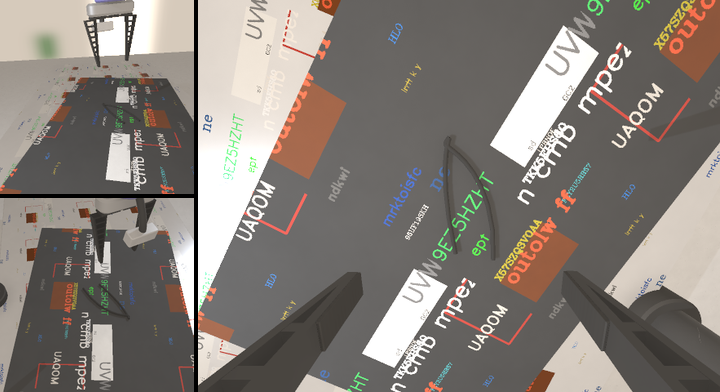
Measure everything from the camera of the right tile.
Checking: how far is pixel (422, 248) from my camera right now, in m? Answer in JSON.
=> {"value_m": 0.26}
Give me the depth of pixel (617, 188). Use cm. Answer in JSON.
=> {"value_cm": 26}
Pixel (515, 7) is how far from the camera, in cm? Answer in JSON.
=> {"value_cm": 22}
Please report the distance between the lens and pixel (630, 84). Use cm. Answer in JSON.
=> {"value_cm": 24}
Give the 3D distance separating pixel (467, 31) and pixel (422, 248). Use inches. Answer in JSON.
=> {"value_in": 10}
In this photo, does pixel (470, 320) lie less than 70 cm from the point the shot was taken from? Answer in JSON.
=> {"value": true}
